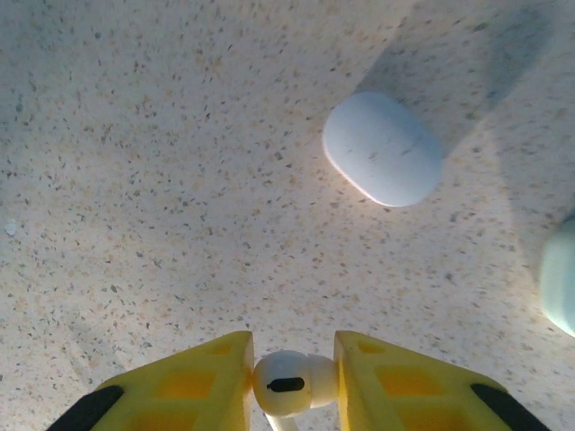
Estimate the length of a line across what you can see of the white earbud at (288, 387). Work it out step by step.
True span: about 2.1 cm
Endpoints: (259, 405), (332, 360)
Apparent span = sqrt((332 - 259)^2 + (405 - 360)^2) = 86 px
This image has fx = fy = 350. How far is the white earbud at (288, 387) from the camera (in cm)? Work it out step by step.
Distance = focal length * true span / apparent span = 350 * 2.1 / 86 = 8.5 cm
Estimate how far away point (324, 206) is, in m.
0.190
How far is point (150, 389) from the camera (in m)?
0.064
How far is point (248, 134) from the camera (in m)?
0.191
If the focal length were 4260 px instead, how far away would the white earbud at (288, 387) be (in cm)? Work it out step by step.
Distance = focal length * true span / apparent span = 4260 * 2.1 / 86 = 104.0 cm
